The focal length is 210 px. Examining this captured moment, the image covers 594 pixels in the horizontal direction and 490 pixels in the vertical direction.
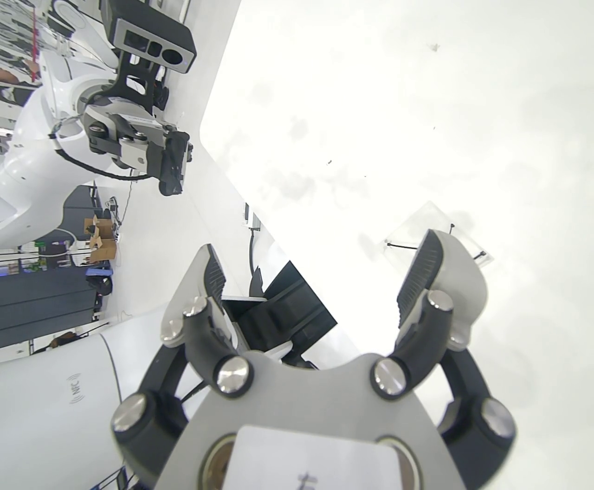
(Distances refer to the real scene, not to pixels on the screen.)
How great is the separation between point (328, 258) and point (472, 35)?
0.362 metres

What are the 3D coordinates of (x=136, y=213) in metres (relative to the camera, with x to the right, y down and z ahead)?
(-2.705, -0.241, 3.136)

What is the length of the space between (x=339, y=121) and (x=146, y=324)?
516mm

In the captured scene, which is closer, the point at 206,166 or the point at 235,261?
the point at 235,261

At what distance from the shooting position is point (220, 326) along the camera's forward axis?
79mm

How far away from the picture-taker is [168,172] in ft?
0.660

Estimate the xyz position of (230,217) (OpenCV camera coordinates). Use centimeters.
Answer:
(-71.2, -9.9, 174.9)

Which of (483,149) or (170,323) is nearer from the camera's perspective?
(170,323)

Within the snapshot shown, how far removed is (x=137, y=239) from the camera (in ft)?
10.370

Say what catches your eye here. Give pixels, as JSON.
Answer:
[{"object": "bag", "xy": [465, 241]}]

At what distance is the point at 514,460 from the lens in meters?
0.242

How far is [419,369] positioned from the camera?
0.208 ft

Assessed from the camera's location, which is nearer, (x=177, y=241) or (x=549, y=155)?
(x=549, y=155)

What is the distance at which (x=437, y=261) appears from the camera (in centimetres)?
8.5

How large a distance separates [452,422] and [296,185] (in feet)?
1.323

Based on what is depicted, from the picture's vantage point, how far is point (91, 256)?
11.772 feet

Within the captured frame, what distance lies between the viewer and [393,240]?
0.318 meters

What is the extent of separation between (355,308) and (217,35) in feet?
7.774
